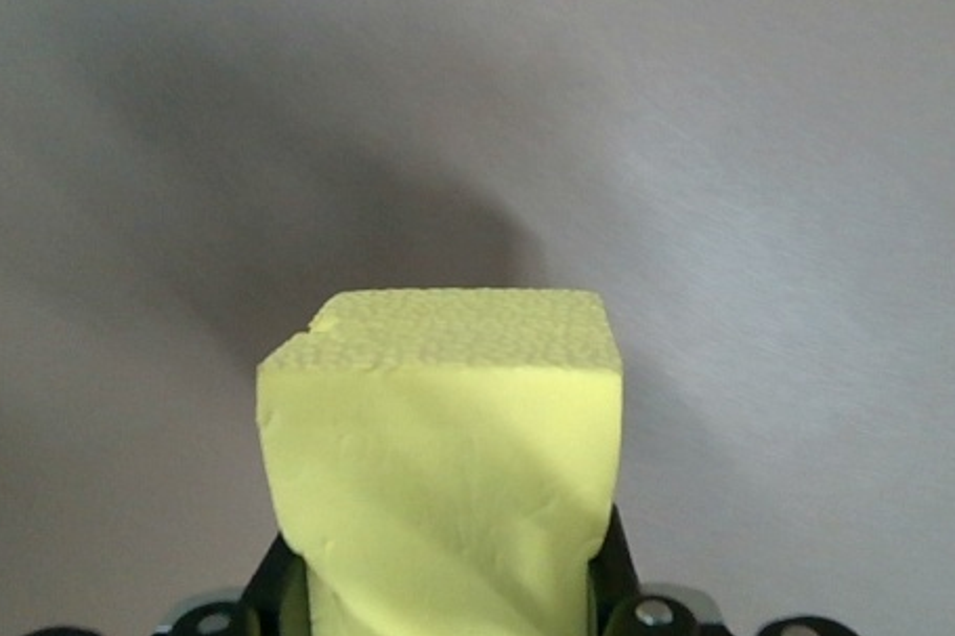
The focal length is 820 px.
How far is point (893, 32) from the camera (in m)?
0.217
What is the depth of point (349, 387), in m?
0.119
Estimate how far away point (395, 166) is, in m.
0.225
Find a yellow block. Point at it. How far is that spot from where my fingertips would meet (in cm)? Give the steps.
Where the fingertips would meet: pixel (455, 538), depth ≈ 16.4 cm
Yellow block: pixel (441, 422), depth ≈ 12.0 cm
Forward = object depth − fingertip depth = 12.0 − 16.4 = -4.4 cm
Right of the fingertips ≈ 0.1 cm
Down from the fingertips ≈ -3.3 cm
Straight-line distance = √(forward² + right² + down²) = √((-4.4)² + 0.1² + (-3.3)²) = 5.5 cm
